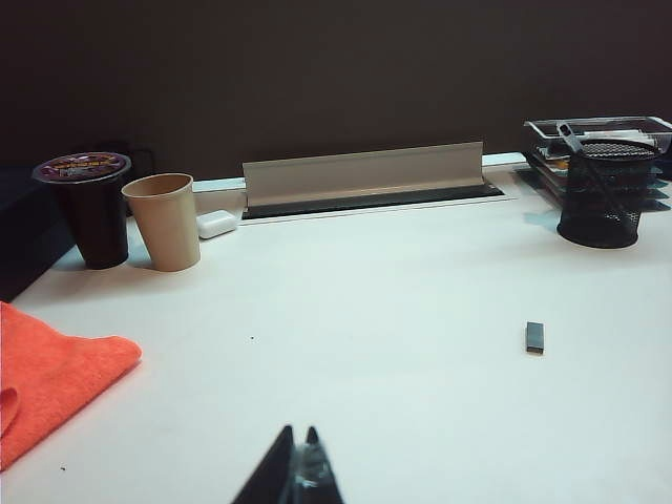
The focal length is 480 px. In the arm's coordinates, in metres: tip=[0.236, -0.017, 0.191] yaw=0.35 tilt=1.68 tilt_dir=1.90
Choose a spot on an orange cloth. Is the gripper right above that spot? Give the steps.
Orange cloth: at (47, 372)
Spot straight below the gripper: below the picture
Error right in the picture ≈ -0.241 m
Error up in the picture ≈ 0.239 m
Picture right, in the arm's axes = (cos(yaw), sin(yaw)) = (cos(0.35), sin(0.35)) = (0.939, 0.343)
Picture up, in the arm's axes = (-sin(yaw), cos(yaw)) = (-0.343, 0.939)
Move = error right * picture right + error up * picture up = -0.241 * (0.939, 0.343) + 0.239 * (-0.343, 0.939) = (-0.308, 0.142) m
New position = tip + move = (0.236, -0.017) + (-0.308, 0.142) = (-0.072, 0.125) m
Distance to move = sqrt((-0.308)^2 + 0.142^2) = 0.339 m
Lined up (within 0.02 m)? 0.339 >= 0.02, so no
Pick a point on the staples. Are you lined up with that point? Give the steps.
Staples: at (536, 338)
Spot straight below the gripper: below the picture
Error right in the picture ≈ 0.147 m
Error up in the picture ≈ 0.255 m
Picture right, in the arm's axes = (cos(yaw), sin(yaw)) = (cos(0.35), sin(0.35)) = (0.939, 0.343)
Picture up, in the arm's axes = (-sin(yaw), cos(yaw)) = (-0.343, 0.939)
Move = error right * picture right + error up * picture up = 0.147 * (0.939, 0.343) + 0.255 * (-0.343, 0.939) = (0.051, 0.290) m
New position = tip + move = (0.236, -0.017) + (0.051, 0.290) = (0.287, 0.273) m
Distance to move = sqrt(0.051^2 + 0.290^2) = 0.294 m
Lined up (within 0.02 m)? 0.294 >= 0.02, so no
